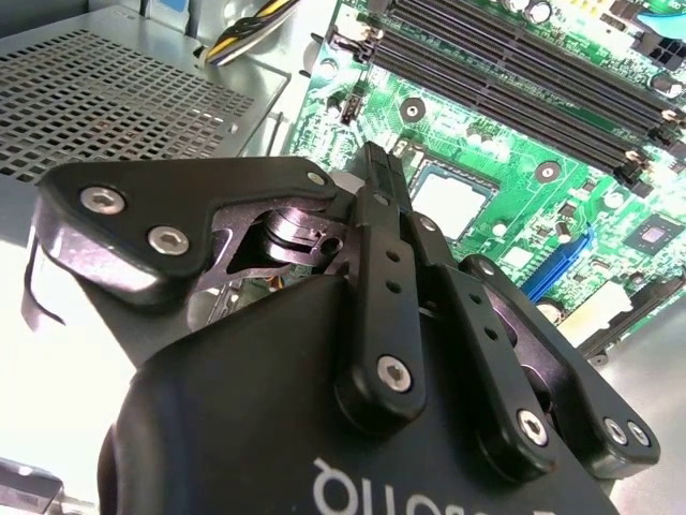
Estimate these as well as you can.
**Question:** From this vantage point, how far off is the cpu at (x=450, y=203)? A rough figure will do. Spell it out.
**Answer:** nine inches

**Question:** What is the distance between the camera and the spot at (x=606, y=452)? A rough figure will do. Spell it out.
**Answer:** three inches

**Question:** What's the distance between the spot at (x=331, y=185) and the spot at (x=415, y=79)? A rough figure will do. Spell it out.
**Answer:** four inches

